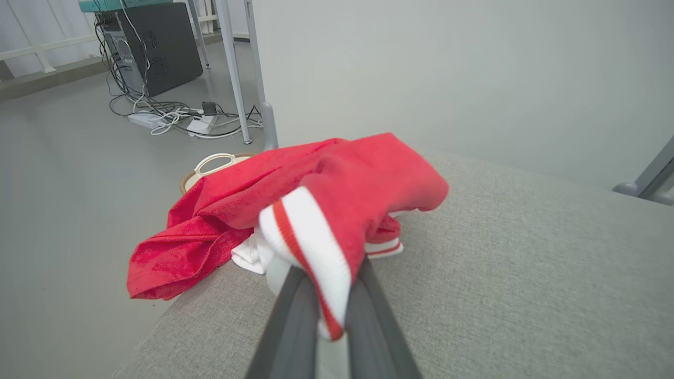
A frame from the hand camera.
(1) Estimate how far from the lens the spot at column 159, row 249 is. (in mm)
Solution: 216 millimeters
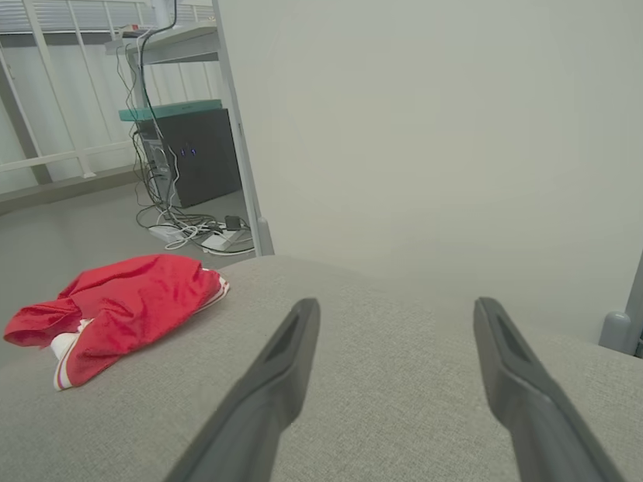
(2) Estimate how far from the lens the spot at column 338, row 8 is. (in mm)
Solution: 782 millimeters
